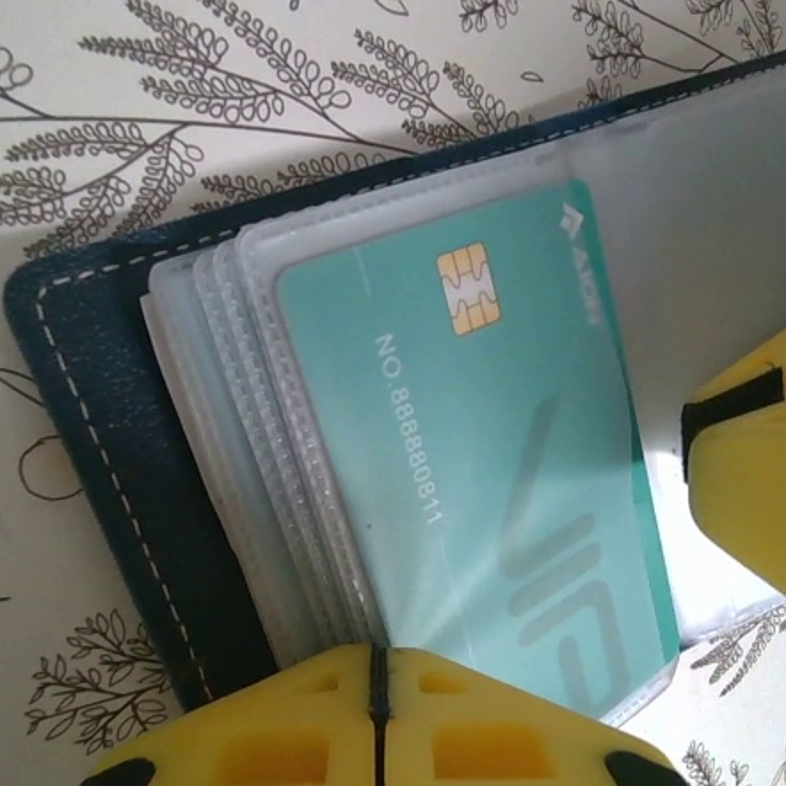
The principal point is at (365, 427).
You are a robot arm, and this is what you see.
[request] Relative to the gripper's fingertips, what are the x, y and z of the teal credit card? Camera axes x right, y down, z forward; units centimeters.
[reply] (1.0, -4.6, 0.0)
